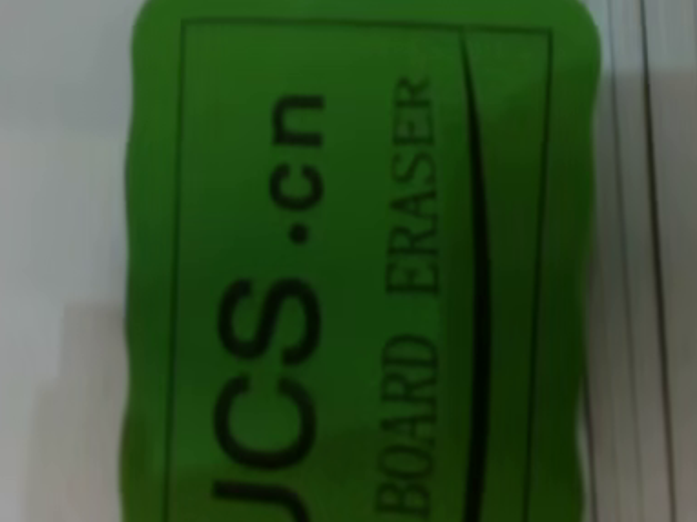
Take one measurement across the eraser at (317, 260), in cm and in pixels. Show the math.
Physical size ≈ 6.2 cm
Edge pixels: (128, 257), (586, 266)
Apparent size = √((586 - 128)² + (266 - 257)²) = 458 px
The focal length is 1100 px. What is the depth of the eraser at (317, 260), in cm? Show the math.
Distance from the camera = focal length · physical size / apparent size = 1100 · 6.2 / 458 = 14.9 cm
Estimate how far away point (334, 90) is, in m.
0.15
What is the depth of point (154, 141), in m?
0.15
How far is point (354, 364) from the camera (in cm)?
14.9
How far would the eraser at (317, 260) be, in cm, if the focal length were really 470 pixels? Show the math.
Distance from the camera = focal length · physical size / apparent size = 470 · 6.2 / 458 = 6.4 cm
